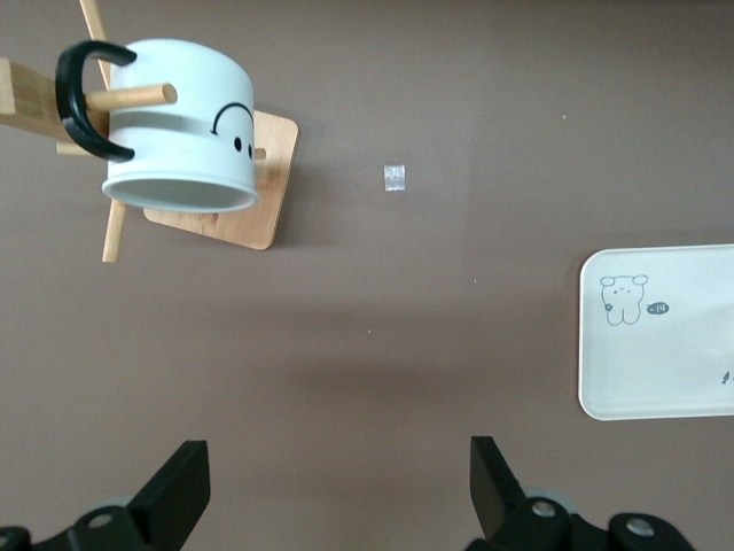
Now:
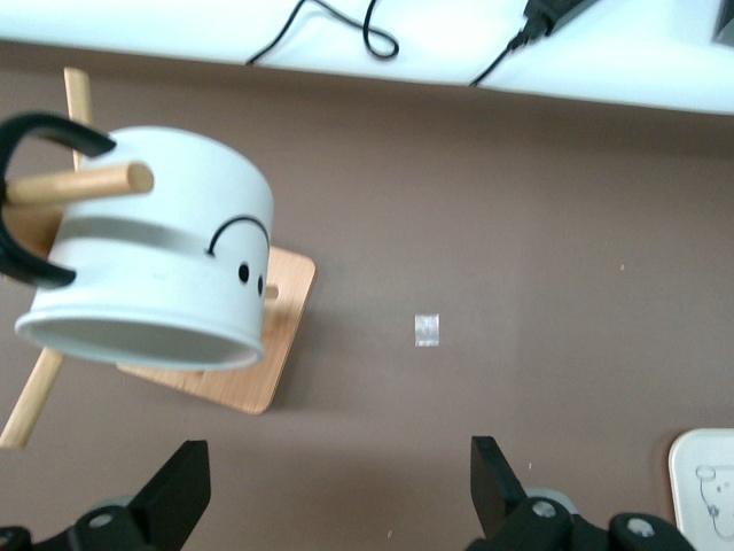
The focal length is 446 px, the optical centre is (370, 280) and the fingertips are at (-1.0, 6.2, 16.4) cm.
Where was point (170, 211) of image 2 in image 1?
[184, 105]
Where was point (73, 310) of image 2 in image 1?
[136, 175]
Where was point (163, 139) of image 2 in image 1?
[170, 50]
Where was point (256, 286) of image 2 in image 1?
[247, 152]
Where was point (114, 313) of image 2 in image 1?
[162, 175]
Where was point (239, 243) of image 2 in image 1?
[232, 123]
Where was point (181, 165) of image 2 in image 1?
[186, 70]
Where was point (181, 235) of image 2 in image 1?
[194, 121]
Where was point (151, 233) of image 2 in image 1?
[175, 121]
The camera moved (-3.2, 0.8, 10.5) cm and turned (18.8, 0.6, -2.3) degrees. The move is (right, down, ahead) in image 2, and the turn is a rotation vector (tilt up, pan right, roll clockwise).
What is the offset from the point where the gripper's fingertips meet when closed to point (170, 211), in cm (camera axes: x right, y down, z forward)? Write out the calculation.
Match in image 1: (184, 105)
Lens distortion: small
Without the rotation = (184, 105) rotated by (-18.8, -0.6, 2.3) degrees = (196, 252)
Parallax in y = 252 − 211 = 41 px
Pixels from centre = 252 − 280 = -28 px
Depth = (focal length × move down − pixels from centre × move ahead) ÷ parallax = (446 × 0.8 − (-28) × 10.5) ÷ 41 = (356.8 − (-294)) ÷ 41 = 650.8 ÷ 41 = 15.9 cm
Right of the camera = (x − centre x) × depth ÷ focal length = (170 − 370) × 15.9 ÷ 446 = -7.1 cm
Down from the camera = (y − centre y) × depth ÷ focal length = (211 − 280) × 15.9 ÷ 446 = -2.5 cm
Offset = (right, down, depth) − fingertips = (-7.1, -2.5, 15.9) − (-1.0, 6.2, 16.4) = (-6.1, -8.7, -0.5) cm
If I closed now, would that point be between the fingertips? no
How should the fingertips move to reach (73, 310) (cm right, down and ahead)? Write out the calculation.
Match in image 1: (136, 175)
Lens distortion: small
Without the rotation = (136, 175) rotated by (-18.8, -0.6, 2.3) degrees = (137, 314)
Parallax in x = 137 − 73 = 64 px
Pixels from centre = 137 − 370 = -233 px
Depth = (focal length × move right − pixels from centre × move ahead) ÷ parallax = (446 × (-3.2) − (-233) × 10.5) ÷ 64 = (-1427.2 − (-2446.5)) ÷ 64 = 1019.3 ÷ 64 = 15.9 cm
Right of the camera = (x − centre x) × depth ÷ focal length = (73 − 370) × 15.9 ÷ 446 = -10.6 cm
Down from the camera = (y − centre y) × depth ÷ focal length = (310 − 280) × 15.9 ÷ 446 = 1.1 cm
Offset = (right, down, depth) − fingertips = (-10.6, 1.1, 15.9) − (-1.0, 6.2, 16.4) = (-9.6, -5.1, -0.5) cm
If I closed now, would that point be between the fingertips? no
